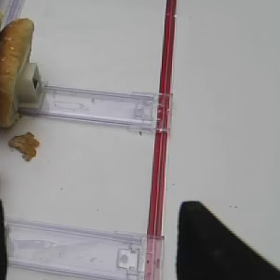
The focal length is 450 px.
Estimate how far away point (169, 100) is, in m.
0.407
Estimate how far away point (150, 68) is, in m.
0.428
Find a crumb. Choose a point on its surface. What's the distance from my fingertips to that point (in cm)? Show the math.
Where the fingertips would meet: at (91, 235), depth ≈ 11.9 cm
Crumb: at (24, 145), depth ≈ 38.2 cm
Ahead = object depth - fingertip depth = 38.2 - 11.9 = 26.3 cm
Right of the fingertips ≈ -5.7 cm
Down from the fingertips ≈ -0.3 cm
Total distance = sqrt(ahead^2 + right^2 + down^2) = sqrt(26.3^2 + (-5.7)^2 + (-0.3)^2) = 26.9 cm
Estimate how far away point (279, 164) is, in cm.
36.9
